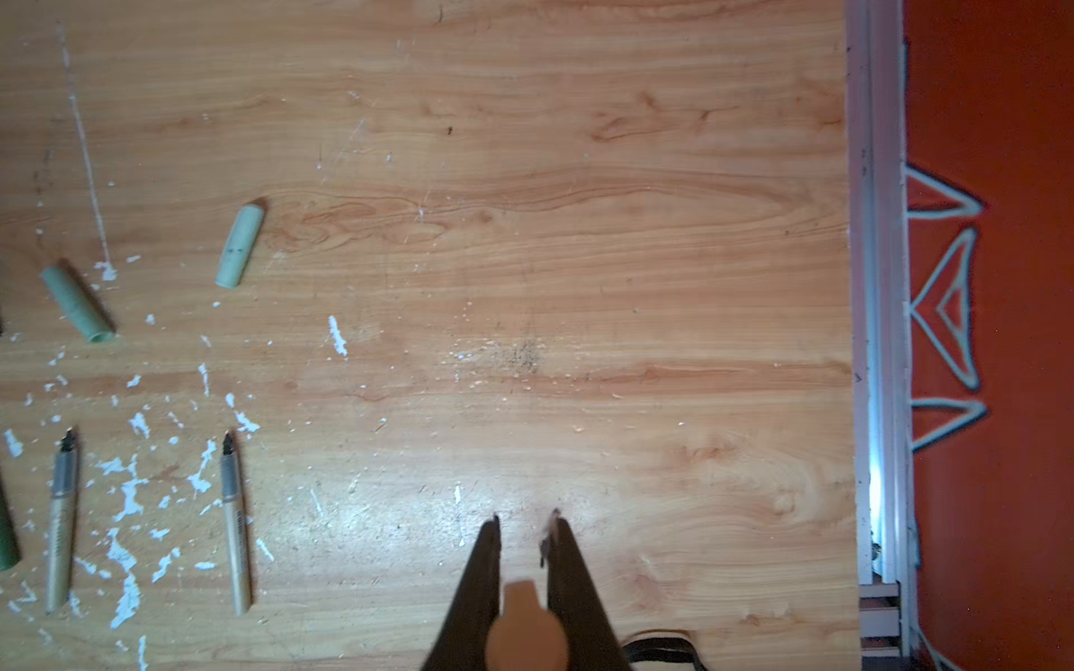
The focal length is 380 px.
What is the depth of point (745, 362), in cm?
27.3
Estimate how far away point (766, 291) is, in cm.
27.2
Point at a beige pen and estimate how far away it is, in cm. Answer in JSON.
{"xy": [229, 462], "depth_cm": 27.3}
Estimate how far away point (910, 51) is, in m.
0.292
